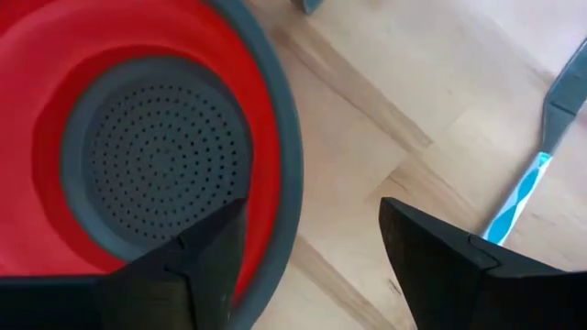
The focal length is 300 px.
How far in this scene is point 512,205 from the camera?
17.6 centimetres

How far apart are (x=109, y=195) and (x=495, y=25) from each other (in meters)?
0.271

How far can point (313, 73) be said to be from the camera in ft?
0.623

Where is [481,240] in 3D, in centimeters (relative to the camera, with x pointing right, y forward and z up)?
(4.6, 7.2, -1.9)

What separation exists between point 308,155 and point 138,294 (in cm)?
15.4

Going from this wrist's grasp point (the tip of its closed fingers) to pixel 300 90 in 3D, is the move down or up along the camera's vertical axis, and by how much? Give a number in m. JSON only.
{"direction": "up", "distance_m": 0.065}

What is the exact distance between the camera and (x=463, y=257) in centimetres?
6.4

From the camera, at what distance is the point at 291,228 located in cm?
12.1

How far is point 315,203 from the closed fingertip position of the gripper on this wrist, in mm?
84

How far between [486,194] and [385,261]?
7.3 centimetres

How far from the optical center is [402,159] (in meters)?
0.185

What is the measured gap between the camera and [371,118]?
0.611ft

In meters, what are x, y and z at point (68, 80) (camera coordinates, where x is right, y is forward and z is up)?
(-0.150, 0.199, 0.056)

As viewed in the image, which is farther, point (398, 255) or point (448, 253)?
point (398, 255)

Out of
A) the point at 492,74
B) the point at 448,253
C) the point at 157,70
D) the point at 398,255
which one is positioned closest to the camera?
the point at 448,253

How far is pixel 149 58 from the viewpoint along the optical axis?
19.8 centimetres

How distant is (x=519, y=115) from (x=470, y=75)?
0.121 ft

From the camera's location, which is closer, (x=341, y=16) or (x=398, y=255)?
(x=398, y=255)

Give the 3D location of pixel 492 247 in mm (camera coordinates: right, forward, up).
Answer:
(46, 68, -19)

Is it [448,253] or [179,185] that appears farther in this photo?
[179,185]

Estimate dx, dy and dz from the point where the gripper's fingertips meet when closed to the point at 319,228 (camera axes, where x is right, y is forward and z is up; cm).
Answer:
(0.7, 8.3, -2.3)

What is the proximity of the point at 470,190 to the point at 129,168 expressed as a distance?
0.221m

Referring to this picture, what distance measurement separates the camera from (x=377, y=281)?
189 mm

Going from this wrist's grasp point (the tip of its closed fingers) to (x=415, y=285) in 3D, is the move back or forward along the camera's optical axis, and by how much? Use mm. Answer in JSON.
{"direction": "back", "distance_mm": 25}

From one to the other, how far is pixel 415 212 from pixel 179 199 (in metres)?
0.158

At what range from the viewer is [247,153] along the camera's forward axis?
191 millimetres

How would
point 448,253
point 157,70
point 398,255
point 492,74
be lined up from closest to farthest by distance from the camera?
point 448,253, point 398,255, point 492,74, point 157,70
